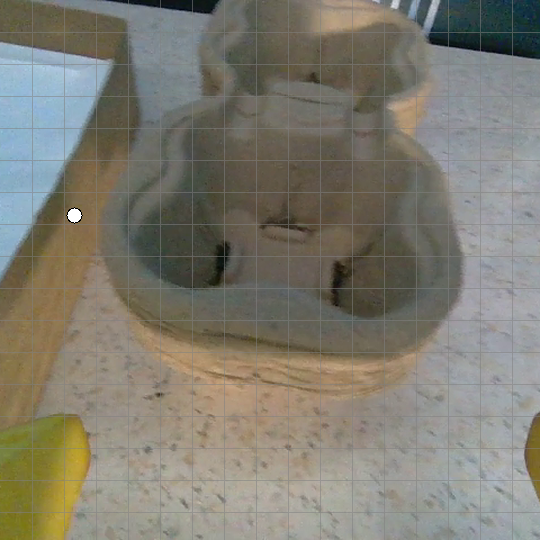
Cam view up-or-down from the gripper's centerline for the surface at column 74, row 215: up
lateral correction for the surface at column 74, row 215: left by 90 mm
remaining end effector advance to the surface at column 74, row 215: 95 mm
